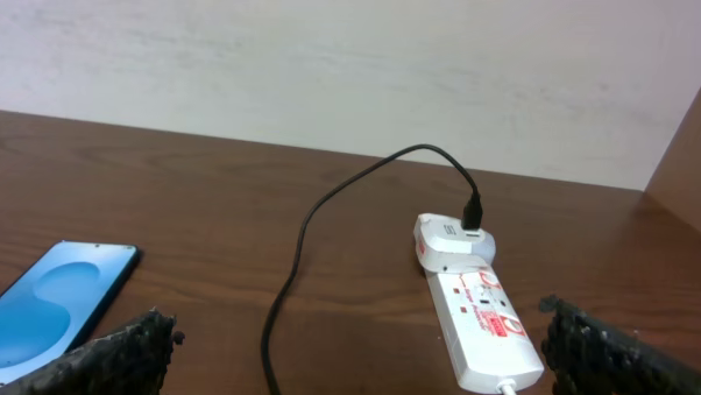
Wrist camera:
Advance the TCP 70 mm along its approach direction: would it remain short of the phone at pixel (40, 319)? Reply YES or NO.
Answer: YES
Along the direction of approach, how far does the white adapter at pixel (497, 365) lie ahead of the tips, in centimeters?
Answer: 11.9 cm in the pointing direction.
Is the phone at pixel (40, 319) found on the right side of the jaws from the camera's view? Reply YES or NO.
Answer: NO
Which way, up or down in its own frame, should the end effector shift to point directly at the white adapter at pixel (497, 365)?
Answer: Go down.
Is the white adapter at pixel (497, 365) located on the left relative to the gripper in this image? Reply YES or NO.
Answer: NO
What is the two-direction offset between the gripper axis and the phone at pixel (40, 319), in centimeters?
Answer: It's 21.9 cm to the left and 11.0 cm down in the gripper's frame.
